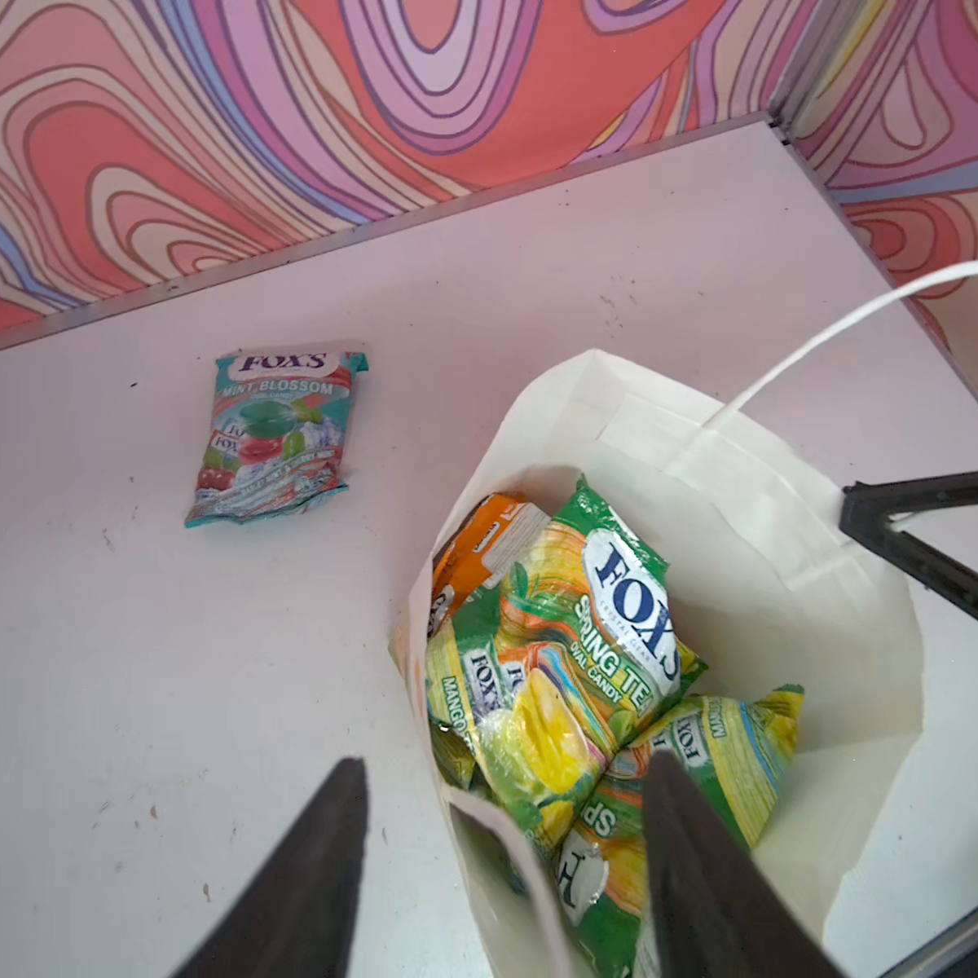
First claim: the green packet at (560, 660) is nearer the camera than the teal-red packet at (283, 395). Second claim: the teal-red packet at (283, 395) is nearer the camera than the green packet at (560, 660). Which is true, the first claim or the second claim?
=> the first claim
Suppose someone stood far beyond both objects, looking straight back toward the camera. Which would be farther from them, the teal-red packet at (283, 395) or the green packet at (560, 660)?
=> the green packet
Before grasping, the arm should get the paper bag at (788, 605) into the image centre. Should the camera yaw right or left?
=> right
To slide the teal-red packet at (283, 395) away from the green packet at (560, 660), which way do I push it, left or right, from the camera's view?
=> left
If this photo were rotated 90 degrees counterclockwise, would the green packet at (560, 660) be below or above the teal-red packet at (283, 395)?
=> above
